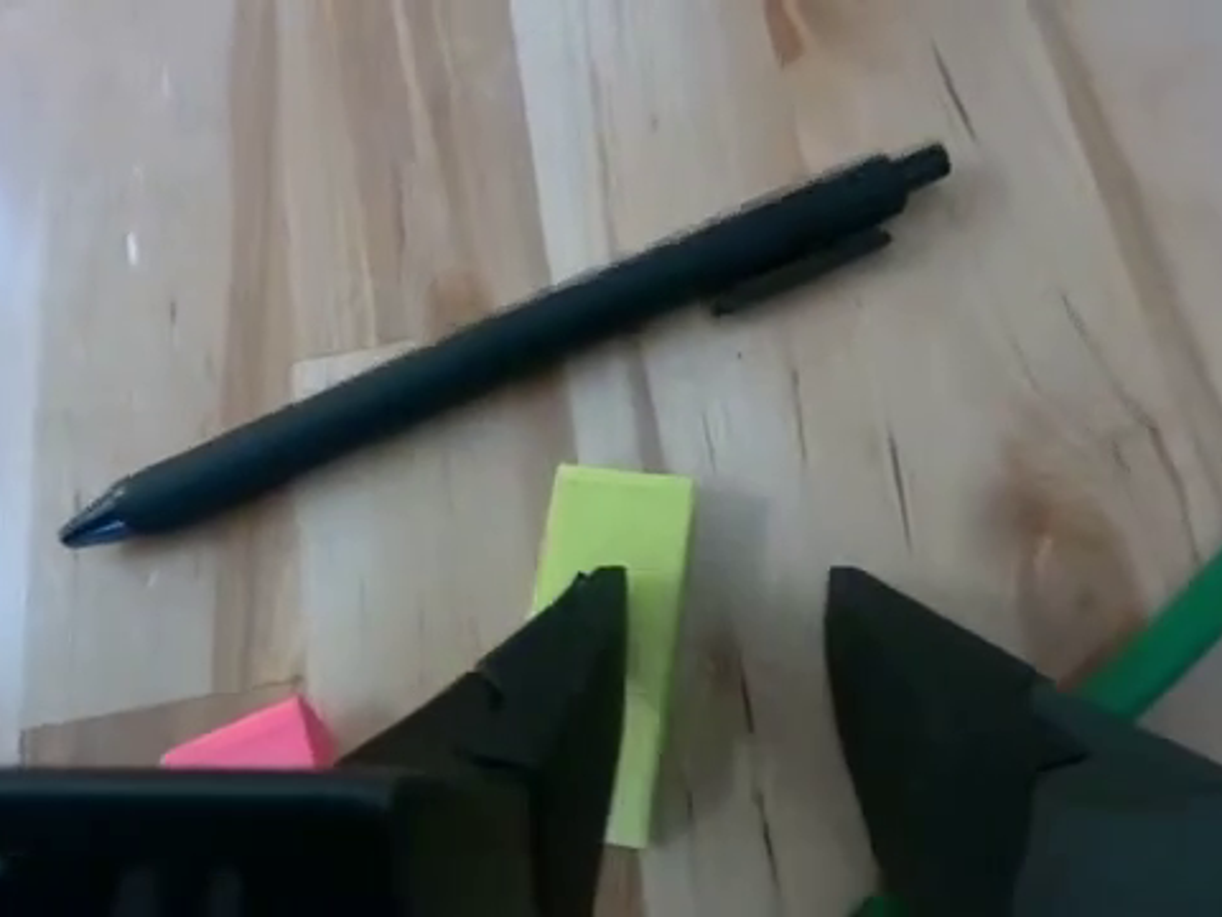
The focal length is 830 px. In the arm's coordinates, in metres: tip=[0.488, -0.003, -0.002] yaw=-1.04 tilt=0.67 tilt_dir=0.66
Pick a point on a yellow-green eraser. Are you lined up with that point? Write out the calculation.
Yellow-green eraser: at (632, 523)
Where the gripper would land if it went straight down: (742, 618)
Gap right in the image ≈ -0.015 m
Gap up in the image ≈ 0.011 m
Image right, in the arm's axes = (cos(yaw), sin(yaw)) = (cos(-1.04), sin(-1.04)) = (0.506, -0.862)
Image up, in the arm's axes = (-sin(yaw), cos(yaw)) = (0.862, 0.506)
Move = gap right * image right + gap up * image up = -0.015 * (0.506, -0.862) + 0.011 * (0.862, 0.506) = (0.002, 0.018) m
Target = tip + move = (0.488, -0.003) + (0.002, 0.018) = (0.490, 0.015) m
Distance to move = sqrt(0.002^2 + 0.018^2) = 0.018 m
Lined up (within 0.02 m)? 0.018 < 0.02, so yes
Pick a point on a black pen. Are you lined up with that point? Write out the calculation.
Black pen: at (512, 332)
Where the gripper would land if it went straight down: (742, 618)
Gap right in the image ≈ -0.033 m
Gap up in the image ≈ 0.041 m
Image right, in the arm's axes = (cos(yaw), sin(yaw)) = (cos(-1.04), sin(-1.04)) = (0.506, -0.862)
Image up, in the arm's axes = (-sin(yaw), cos(yaw)) = (0.862, 0.506)
Move = gap right * image right + gap up * image up = -0.033 * (0.506, -0.862) + 0.041 * (0.862, 0.506) = (0.019, 0.049) m
Target = tip + move = (0.488, -0.003) + (0.019, 0.049) = (0.507, 0.046) m
Distance to move = sqrt(0.019^2 + 0.049^2) = 0.053 m
Lined up (within 0.02 m)? 0.053 >= 0.02, so no
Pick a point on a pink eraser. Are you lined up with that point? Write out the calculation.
Pink eraser: at (253, 742)
Where the gripper would land if it went straight down: (742, 618)
Gap right in the image ≈ -0.067 m
Gap up in the image ≈ -0.017 m
Image right, in the arm's axes = (cos(yaw), sin(yaw)) = (cos(-1.04), sin(-1.04)) = (0.506, -0.862)
Image up, in the arm's axes = (-sin(yaw), cos(yaw)) = (0.862, 0.506)
Move = gap right * image right + gap up * image up = -0.067 * (0.506, -0.862) + (-0.017) * (0.862, 0.506) = (-0.049, 0.049) m
Target = tip + move = (0.488, -0.003) + (-0.049, 0.049) = (0.439, 0.046) m
Distance to move = sqrt((-0.049)^2 + 0.049^2) = 0.069 m
Lined up (within 0.02 m)? 0.069 >= 0.02, so no
